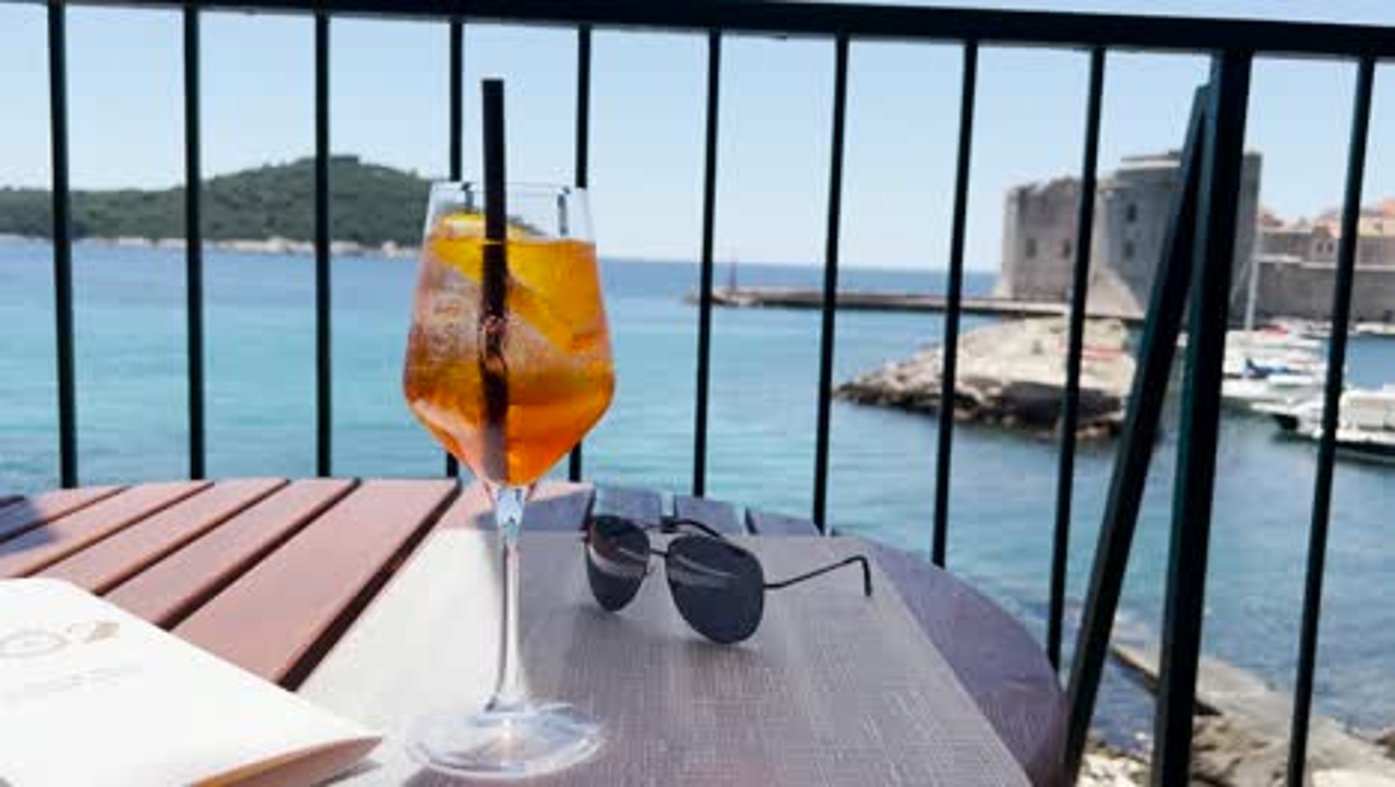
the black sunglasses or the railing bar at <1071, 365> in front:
the black sunglasses
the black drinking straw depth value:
81 centimetres
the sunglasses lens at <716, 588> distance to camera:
89 centimetres
